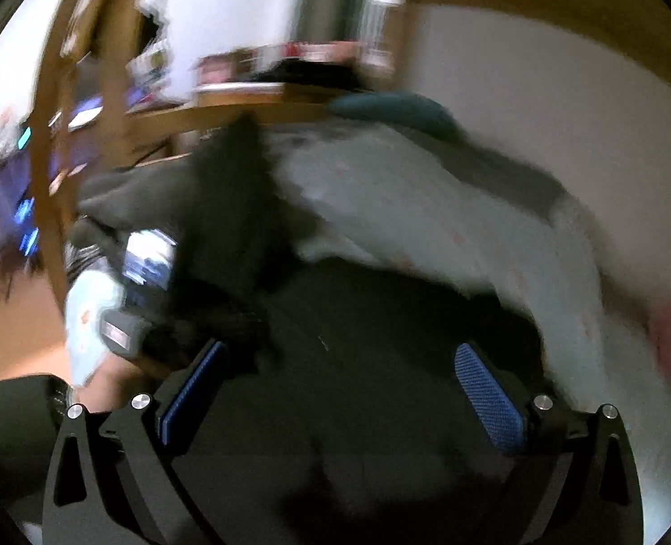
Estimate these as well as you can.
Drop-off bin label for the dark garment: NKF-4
Which is farther away in this picture, the dark garment located at (366, 336) or the surface at (494, 63)?
=> the surface at (494, 63)
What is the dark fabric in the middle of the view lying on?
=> It's lying on a bed with pale, patterned bedding.
Depth of the surface at (418, 474) from the viewer?
=> approximately 20.8 centimetres
Is the surface at (384, 120) in excess of 200 centimetres from the lens? Write 1 for yes and 0 for no.
=> 0
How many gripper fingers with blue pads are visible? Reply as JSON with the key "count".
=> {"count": 2}
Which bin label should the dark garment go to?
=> NKF-4
Is the camera more than 10 centimetres away from the surface at (316, 438)? Write 1 for yes and 0 for no.
=> 1
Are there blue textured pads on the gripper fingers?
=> Yes, there are.
